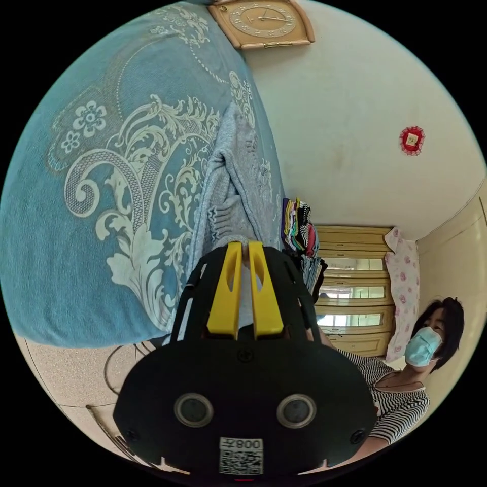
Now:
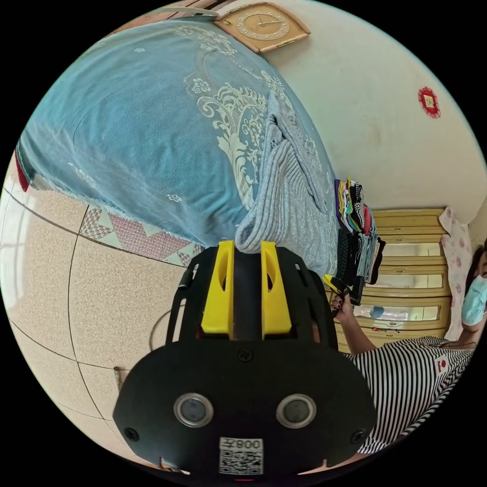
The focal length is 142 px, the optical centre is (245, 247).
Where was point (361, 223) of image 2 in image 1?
[305, 244]
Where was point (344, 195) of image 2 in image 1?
[291, 215]
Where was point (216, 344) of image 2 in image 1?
on the gripper
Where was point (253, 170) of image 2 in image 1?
[177, 276]
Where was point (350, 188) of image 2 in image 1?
[298, 209]
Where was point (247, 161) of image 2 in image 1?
[167, 268]
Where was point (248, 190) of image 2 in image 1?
[171, 315]
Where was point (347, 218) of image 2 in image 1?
[291, 239]
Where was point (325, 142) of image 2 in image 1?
[281, 160]
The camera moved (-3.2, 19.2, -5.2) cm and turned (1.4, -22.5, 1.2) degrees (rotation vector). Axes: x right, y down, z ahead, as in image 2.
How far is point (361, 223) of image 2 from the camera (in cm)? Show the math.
Match in image 1: (305, 244)
Lens distortion: too large to triangulate
Depth by eye ≈ 101.1 cm
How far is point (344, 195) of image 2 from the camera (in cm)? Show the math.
Match in image 1: (291, 215)
Lens distortion: too large to triangulate
Depth by eye ≈ 101.6 cm
